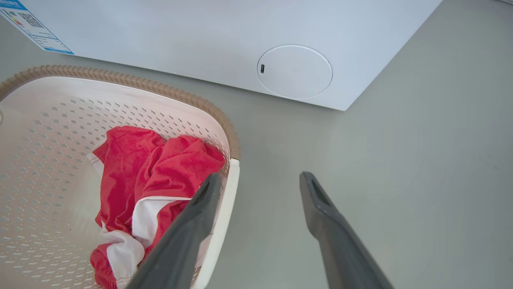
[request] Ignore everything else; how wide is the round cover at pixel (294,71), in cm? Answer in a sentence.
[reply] From the image, the width of the round cover at pixel (294,71) is estimated at 10.6 cm.
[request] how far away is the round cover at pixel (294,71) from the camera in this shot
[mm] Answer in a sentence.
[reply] The z-distance from the camera to the round cover at pixel (294,71) is 283 mm.
